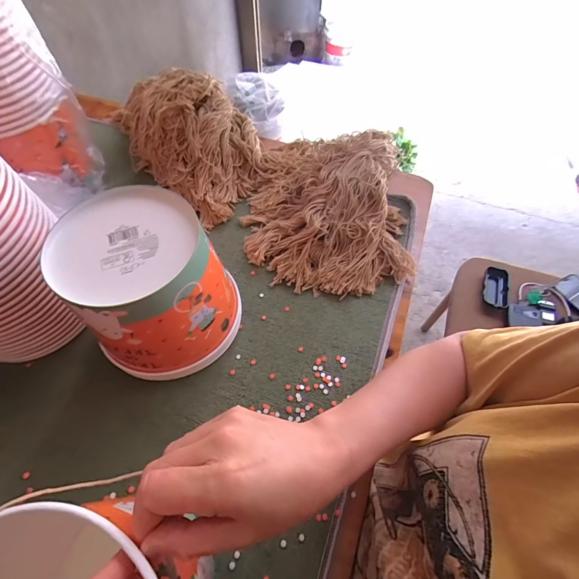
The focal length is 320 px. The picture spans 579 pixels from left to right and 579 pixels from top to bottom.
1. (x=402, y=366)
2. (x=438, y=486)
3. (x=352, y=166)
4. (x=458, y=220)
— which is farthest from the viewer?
(x=458, y=220)

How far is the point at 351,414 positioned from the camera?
0.830 ft

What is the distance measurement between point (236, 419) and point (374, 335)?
0.779ft

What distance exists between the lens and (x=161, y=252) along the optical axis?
286 mm

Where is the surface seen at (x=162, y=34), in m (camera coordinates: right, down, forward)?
(-0.409, -0.821, 1.047)

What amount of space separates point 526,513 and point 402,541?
119 mm

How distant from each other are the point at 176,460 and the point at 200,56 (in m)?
1.439

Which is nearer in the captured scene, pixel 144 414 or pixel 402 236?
pixel 144 414

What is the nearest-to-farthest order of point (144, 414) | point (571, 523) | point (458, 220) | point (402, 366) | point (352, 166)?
point (571, 523)
point (402, 366)
point (144, 414)
point (352, 166)
point (458, 220)

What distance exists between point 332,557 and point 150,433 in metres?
0.218

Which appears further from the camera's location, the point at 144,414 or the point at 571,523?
the point at 144,414

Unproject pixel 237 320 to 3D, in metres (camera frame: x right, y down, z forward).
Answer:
(-0.063, 0.037, 0.393)

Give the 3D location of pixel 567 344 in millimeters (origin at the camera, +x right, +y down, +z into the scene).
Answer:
(193, 38, 225)

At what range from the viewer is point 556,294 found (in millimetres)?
760

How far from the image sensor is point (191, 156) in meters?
0.490

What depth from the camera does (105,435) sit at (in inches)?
14.01

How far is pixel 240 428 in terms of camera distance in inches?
8.02

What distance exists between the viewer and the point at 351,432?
23.5cm

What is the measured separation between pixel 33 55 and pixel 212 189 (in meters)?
0.240

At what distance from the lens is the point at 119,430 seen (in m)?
0.359

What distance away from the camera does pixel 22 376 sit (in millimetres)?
373

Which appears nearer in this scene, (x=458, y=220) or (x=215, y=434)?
(x=215, y=434)

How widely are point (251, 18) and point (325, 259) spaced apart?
4.818ft
